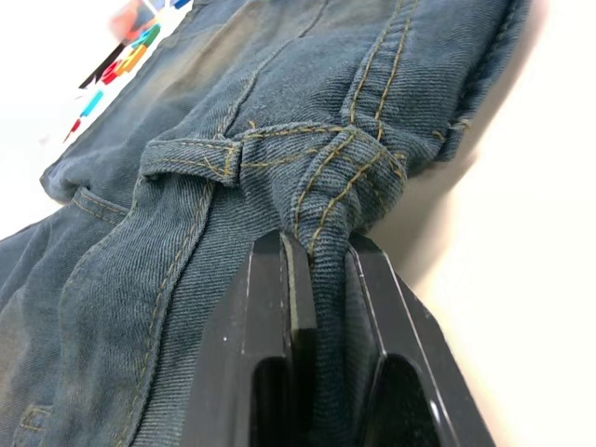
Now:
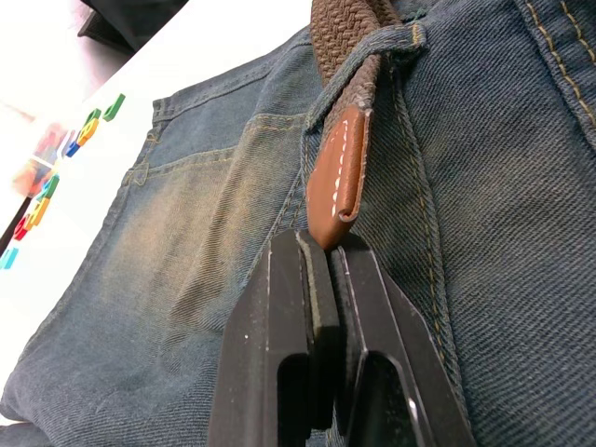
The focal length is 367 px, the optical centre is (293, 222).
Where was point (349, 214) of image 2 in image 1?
moved
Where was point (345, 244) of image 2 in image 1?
on the gripper
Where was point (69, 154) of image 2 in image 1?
[177, 5]
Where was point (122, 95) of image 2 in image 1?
out of view
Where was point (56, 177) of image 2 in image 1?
[157, 26]
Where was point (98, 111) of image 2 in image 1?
out of view
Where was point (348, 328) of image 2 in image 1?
on the gripper
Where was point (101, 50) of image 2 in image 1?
out of view
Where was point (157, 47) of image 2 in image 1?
out of view
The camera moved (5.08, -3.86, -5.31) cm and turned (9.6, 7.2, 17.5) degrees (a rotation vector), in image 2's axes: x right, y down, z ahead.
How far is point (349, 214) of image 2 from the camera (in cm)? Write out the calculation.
In image 1: it moved, so can't triangulate
Depth by eye: about 7.5 cm
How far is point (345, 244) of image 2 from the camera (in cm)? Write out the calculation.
In image 1: it moves with the camera, so can't triangulate
Depth by eye: about 8.0 cm
